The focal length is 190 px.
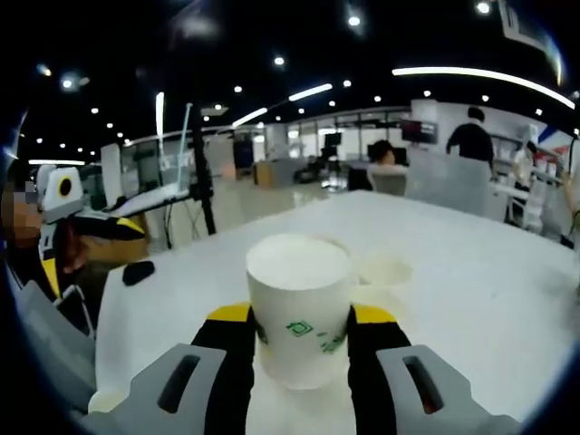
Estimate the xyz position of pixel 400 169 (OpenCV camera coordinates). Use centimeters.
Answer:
(91.4, -46.2, 154.9)

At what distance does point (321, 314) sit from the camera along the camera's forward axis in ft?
0.249

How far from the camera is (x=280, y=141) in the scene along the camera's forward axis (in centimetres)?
537.4

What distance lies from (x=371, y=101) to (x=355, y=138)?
126.3 cm

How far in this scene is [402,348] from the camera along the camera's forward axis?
0.056m

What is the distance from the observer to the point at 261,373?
0.168 meters

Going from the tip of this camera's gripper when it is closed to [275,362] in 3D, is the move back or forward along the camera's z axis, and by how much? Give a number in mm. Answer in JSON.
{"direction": "back", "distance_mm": 38}

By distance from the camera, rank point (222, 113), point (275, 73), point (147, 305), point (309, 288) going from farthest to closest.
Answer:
point (222, 113) > point (275, 73) > point (147, 305) > point (309, 288)

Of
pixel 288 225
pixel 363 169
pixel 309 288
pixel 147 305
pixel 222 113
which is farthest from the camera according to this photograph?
pixel 222 113

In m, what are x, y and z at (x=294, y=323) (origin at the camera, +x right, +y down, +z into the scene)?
(-0.003, 0.045, 0.076)

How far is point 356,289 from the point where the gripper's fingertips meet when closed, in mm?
86

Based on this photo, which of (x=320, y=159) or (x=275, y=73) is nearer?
(x=275, y=73)

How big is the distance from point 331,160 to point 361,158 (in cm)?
93.2

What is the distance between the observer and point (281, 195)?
456.0 centimetres

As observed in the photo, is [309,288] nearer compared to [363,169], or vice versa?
[309,288]

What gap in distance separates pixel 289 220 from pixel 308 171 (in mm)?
4885

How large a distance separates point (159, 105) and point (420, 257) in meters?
5.310

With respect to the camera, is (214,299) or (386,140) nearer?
(214,299)

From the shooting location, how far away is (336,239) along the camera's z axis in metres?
0.498

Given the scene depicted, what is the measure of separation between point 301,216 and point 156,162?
5650 mm

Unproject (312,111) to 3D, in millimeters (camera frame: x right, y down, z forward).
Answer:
(374, -3322, 5223)

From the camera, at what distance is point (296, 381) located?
0.291 ft

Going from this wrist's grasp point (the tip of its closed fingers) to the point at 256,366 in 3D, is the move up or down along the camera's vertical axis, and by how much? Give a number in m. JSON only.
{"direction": "down", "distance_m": 0.119}

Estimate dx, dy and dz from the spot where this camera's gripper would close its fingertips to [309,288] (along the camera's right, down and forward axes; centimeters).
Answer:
(-0.8, -2.9, -5.6)

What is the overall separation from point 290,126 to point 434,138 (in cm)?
437.2

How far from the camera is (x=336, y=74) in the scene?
3.232m

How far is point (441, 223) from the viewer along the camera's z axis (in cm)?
55.0
